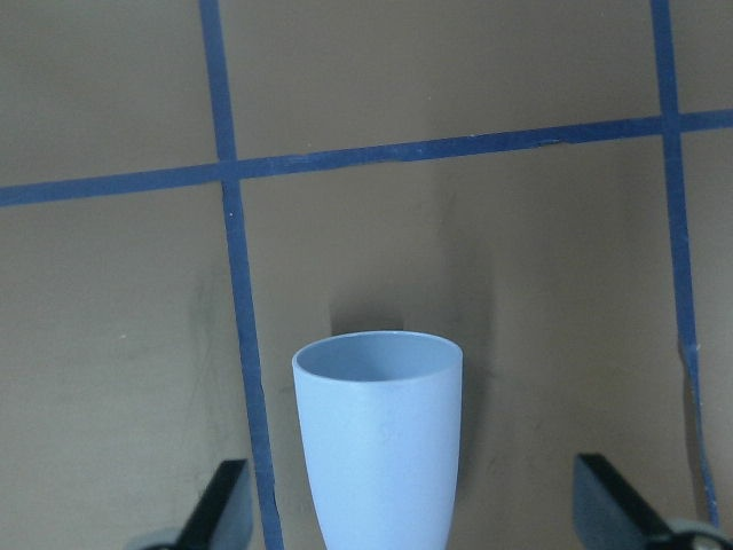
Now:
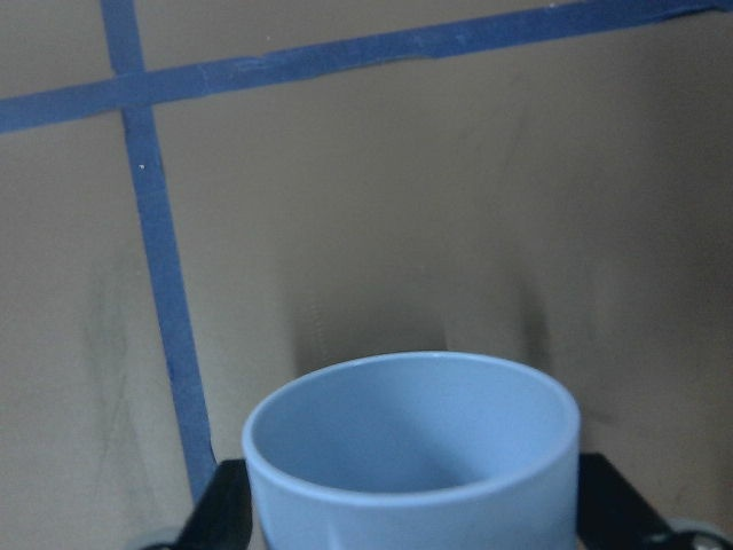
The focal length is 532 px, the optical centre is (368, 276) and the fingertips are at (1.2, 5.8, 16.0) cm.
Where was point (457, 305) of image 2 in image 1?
[411, 305]
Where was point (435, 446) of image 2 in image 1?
[393, 375]
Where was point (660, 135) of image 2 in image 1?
[531, 210]
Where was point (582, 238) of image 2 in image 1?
[484, 268]
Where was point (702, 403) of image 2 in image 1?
[552, 368]
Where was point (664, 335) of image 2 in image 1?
[531, 326]
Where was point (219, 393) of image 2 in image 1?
[268, 351]
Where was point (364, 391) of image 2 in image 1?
[356, 353]
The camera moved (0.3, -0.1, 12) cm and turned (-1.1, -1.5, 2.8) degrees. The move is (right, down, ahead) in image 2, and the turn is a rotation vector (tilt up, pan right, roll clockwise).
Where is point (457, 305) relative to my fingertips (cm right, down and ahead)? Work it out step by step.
Same point in image 1: (411, 305)
Lens distortion: small
Without the rotation = (411, 305) rotated by (1.1, 1.5, -2.8) degrees = (426, 292)
Disparity in x = 426 - 457 = -31 px
Pixels from centre = 426 - 368 = 58 px
Depth = (focal length * move right - pixels from centre * move ahead) / disparity = (532 * 0.3 - 58 * 12) / (-31) = (159.6 - 696) / (-31) = -536.4 / (-31) = 17.3 cm
Right of the camera = (x - centre x) * depth / focal length = (457 - 368) * 17.3 / 532 = 2.9 cm
Down from the camera = (y - centre y) * depth / focal length = (305 - 276) * 17.3 / 532 = 0.9 cm
Offset = (right, down, depth) - fingertips = (2.9, 0.9, 17.3) - (1.2, 5.8, 16.0) = (1.7, -4.9, 1.3) cm
If I closed now, would that point be between the fingertips? no
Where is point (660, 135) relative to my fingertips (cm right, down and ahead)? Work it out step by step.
Same point in image 1: (531, 210)
Lens distortion: small
Without the rotation = (531, 210) rotated by (1.1, 1.5, -2.8) degrees = (543, 191)
Disparity in x = 543 - 660 = -117 px
Pixels from centre = 543 - 368 = 175 px
Depth = (focal length * move right - pixels from centre * move ahead) / disparity = (532 * 0.3 - 175 * 12) / (-117) = (159.6 - 2100) / (-117) = -1940.4 / (-117) = 16.6 cm
Right of the camera = (x - centre x) * depth / focal length = (660 - 368) * 16.6 / 532 = 9.1 cm
Down from the camera = (y - centre y) * depth / focal length = (135 - 276) * 16.6 / 532 = -4.4 cm
Offset = (right, down, depth) - fingertips = (9.1, -4.4, 16.6) - (1.2, 5.8, 16.0) = (7.9, -10.2, 0.6) cm
If I closed now, would that point be between the fingertips? no
